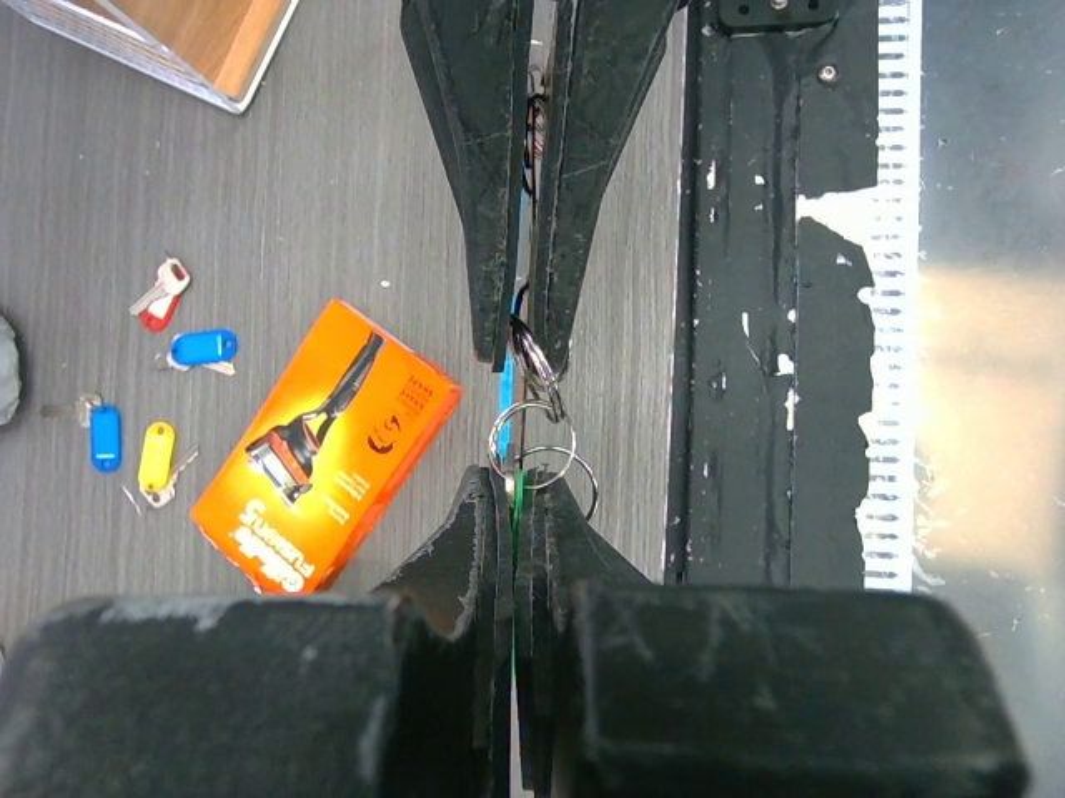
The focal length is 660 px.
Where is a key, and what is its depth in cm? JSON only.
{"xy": [172, 275], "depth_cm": 45.5}
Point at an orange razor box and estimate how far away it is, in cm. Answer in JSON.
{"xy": [356, 406], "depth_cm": 41.0}
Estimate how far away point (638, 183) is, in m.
0.409
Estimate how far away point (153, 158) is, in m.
0.466
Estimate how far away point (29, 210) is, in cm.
48.1
